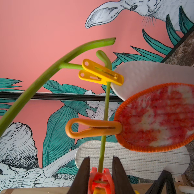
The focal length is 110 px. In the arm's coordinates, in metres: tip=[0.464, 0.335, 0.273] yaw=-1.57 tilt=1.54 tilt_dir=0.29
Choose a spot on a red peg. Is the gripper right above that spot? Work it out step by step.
Red peg: at (101, 179)
Where the gripper would land: (100, 161)
Error right in the picture ≈ 0.000 m
Error up in the picture ≈ -0.012 m
Picture right, in the arm's axes = (cos(yaw), sin(yaw)) = (cos(-1.57), sin(-1.57)) = (0.001, -1.000)
Picture up, in the arm's axes = (-sin(yaw), cos(yaw)) = (1.000, 0.001)
Move = error right * picture right + error up * picture up = 0.000 * (0.001, -1.000) + (-0.012) * (1.000, 0.001) = (-0.012, 0.000) m
New position = tip + move = (0.464, 0.335) + (-0.012, 0.000) = (0.452, 0.335) m
Distance to move = sqrt((-0.012)^2 + 0.000^2) = 0.012 m
Lined up (within 0.02 m)? 0.012 < 0.02, so yes
